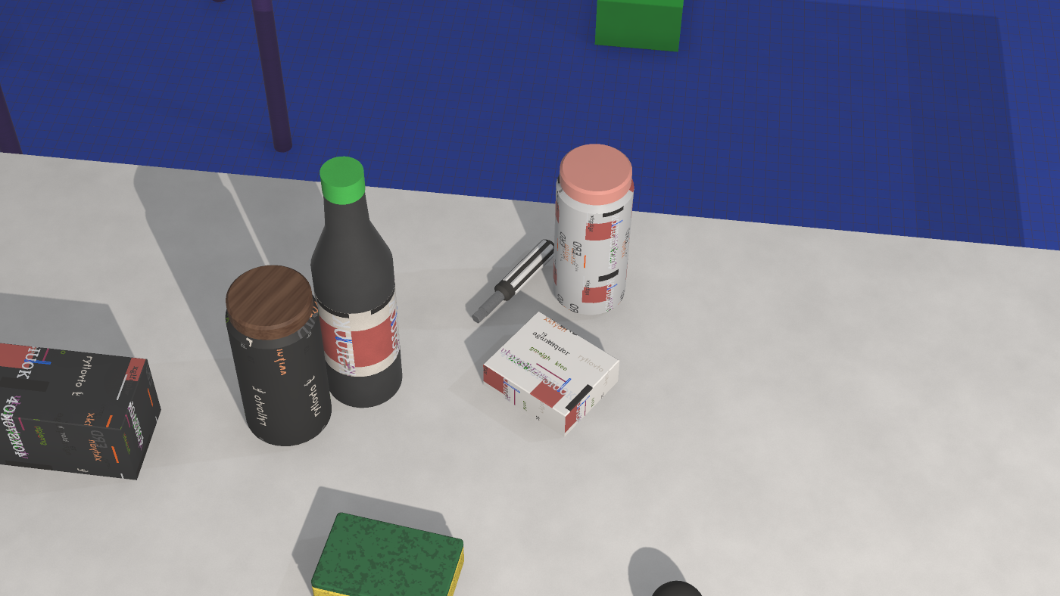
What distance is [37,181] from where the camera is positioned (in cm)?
140.5

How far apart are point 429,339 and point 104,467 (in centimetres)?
27.3

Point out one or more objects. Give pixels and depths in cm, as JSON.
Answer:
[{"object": "box", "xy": [550, 373], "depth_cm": 123.7}]

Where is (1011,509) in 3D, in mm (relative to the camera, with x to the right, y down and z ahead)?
(361, 159, 1193)

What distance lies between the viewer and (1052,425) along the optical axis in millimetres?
1244

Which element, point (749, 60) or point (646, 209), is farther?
point (749, 60)

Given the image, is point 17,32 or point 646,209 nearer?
point 646,209

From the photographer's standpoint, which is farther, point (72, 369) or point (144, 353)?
point (144, 353)

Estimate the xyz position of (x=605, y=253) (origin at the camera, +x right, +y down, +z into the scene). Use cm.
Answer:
(5.9, -3.5, 125.0)

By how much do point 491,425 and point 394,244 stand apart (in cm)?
20.8

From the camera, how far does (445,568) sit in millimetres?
1123

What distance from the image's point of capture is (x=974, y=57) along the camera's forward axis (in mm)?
2567

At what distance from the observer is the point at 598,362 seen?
4.081ft

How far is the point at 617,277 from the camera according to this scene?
1.283 meters

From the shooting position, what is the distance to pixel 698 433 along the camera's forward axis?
1.236 metres

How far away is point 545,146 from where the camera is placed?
7.945ft

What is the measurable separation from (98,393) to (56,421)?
3.7 centimetres

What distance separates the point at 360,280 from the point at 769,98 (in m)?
1.476
